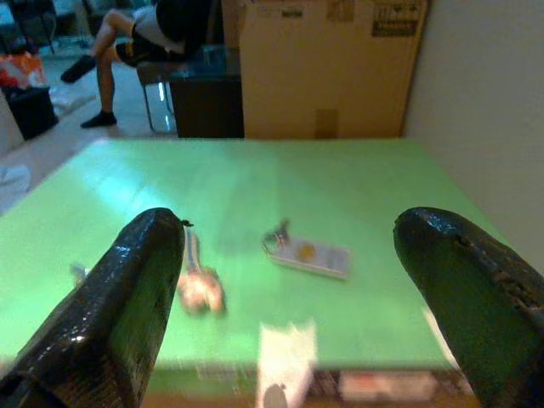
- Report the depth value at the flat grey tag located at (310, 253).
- Estimated at 37.2cm.
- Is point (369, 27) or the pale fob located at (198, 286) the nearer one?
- the pale fob located at (198, 286)
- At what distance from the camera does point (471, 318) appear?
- It's about 7.2cm away.
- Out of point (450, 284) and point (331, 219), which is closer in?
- Point (450, 284) is closer.
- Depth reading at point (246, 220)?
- Roughly 42.6cm from the viewpoint.
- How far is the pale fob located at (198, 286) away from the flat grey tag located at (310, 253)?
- ~12.4cm
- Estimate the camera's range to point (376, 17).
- Roughly 57.5cm from the viewpoint.
